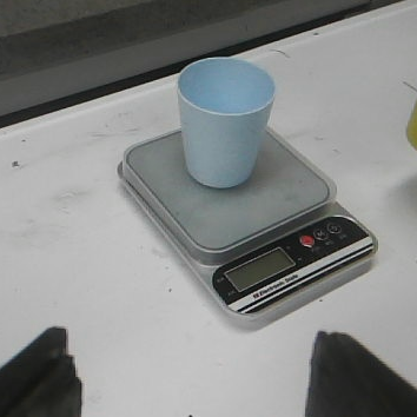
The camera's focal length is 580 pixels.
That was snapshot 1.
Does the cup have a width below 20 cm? yes
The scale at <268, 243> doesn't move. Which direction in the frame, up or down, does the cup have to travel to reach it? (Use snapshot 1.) down
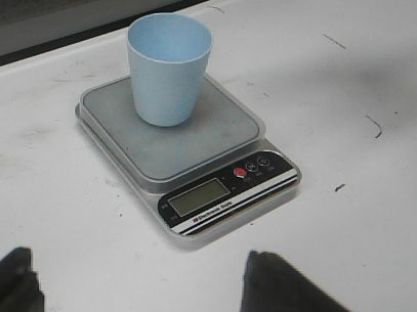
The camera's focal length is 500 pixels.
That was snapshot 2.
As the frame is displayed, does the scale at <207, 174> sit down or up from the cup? down
